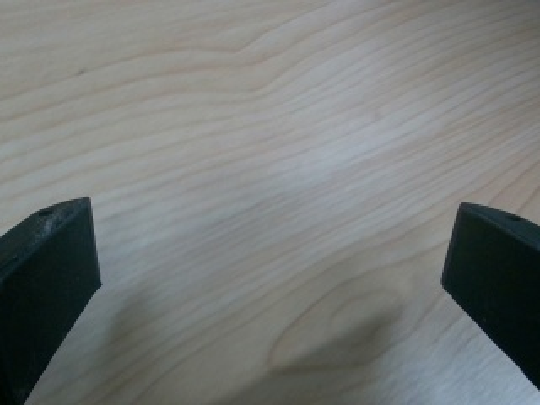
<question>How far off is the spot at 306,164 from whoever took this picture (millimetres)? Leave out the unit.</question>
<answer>136</answer>
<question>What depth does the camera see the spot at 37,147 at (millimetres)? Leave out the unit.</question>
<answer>127</answer>
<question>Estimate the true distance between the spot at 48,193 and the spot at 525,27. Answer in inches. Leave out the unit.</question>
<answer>9.0</answer>
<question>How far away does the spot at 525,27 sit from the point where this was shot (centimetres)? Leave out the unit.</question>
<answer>19.0</answer>
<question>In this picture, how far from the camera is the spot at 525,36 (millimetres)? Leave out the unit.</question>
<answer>186</answer>
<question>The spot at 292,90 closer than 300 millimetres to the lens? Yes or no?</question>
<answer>Yes.</answer>
